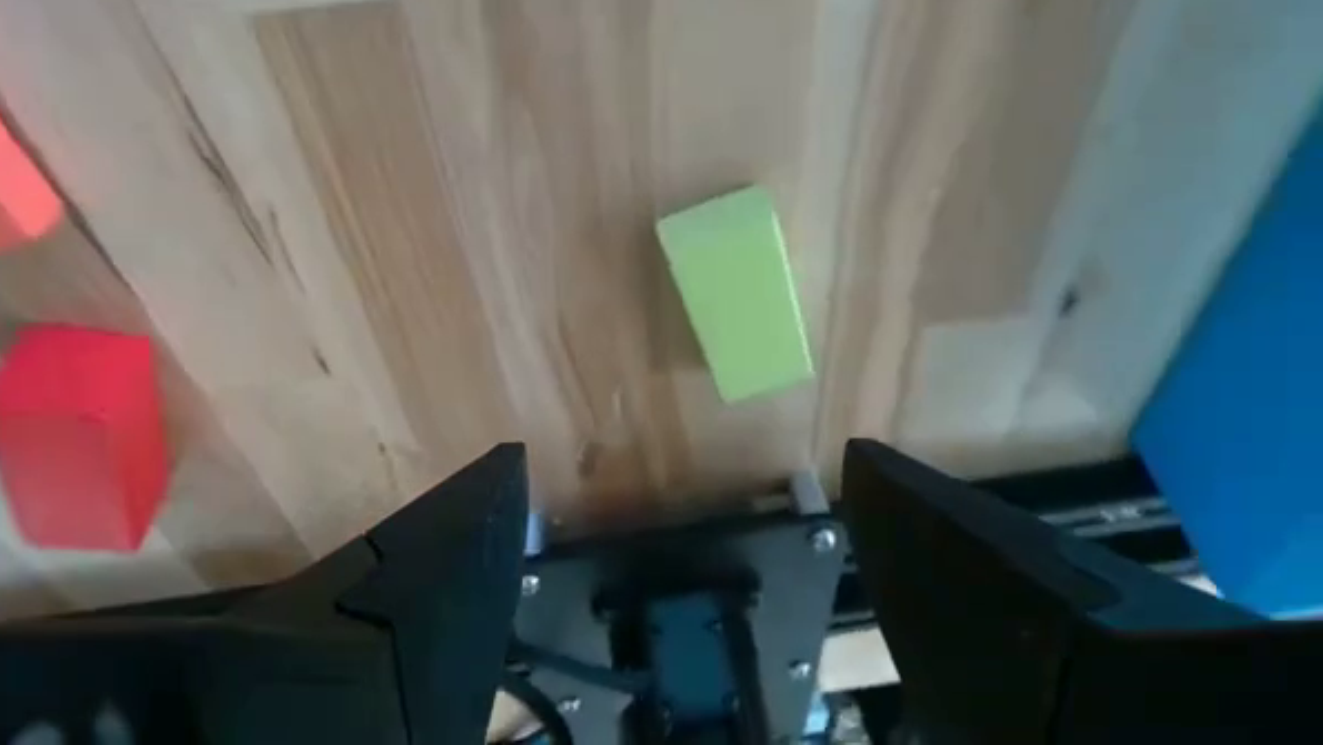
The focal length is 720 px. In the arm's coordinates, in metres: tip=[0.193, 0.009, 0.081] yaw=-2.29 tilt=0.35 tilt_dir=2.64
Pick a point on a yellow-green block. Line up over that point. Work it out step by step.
Yellow-green block: pixel (723, 241)
Spot straight below the gripper: (638, 169)
Error right in the image ≈ 0.023 m
Error up in the image ≈ -0.017 m
Image right, in the arm's axes = (cos(yaw), sin(yaw)) = (cos(-2.29), sin(-2.29)) = (-0.659, -0.752)
Image up, in the arm's axes = (-sin(yaw), cos(yaw)) = (0.752, -0.659)
Move = error right × image right + error up × image up = 0.023 × (-0.659, -0.752) + (-0.017) × (0.752, -0.659) = (-0.028, -0.006) m
Target = tip + move = (0.193, 0.009) + (-0.028, -0.006) = (0.165, 0.003) m
Distance to move = √((-0.028)² + (-0.006)²) = 0.029 m
Lined up before the move (within 0.02 m)? 0.029 ≥ 0.02, so no
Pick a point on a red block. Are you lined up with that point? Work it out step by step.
Red block: pixel (65, 403)
Spot straight below the gripper: (638, 169)
Error right in the image ≈ -0.144 m
Error up in the image ≈ -0.040 m
Image right, in the arm's axes = (cos(yaw), sin(yaw)) = (cos(-2.29), sin(-2.29)) = (-0.659, -0.752)
Image up, in the arm's axes = (-sin(yaw), cos(yaw)) = (0.752, -0.659)
Move = error right × image right + error up × image up = -0.144 × (-0.659, -0.752) + (-0.040) × (0.752, -0.659) = (0.065, 0.135) m
Target = tip + move = (0.193, 0.009) + (0.065, 0.135) = (0.258, 0.144) m
Distance to move = √(0.065² + 0.135²) = 0.150 m
Lined up (within 0.02 m)? 0.150 ≥ 0.02, so no
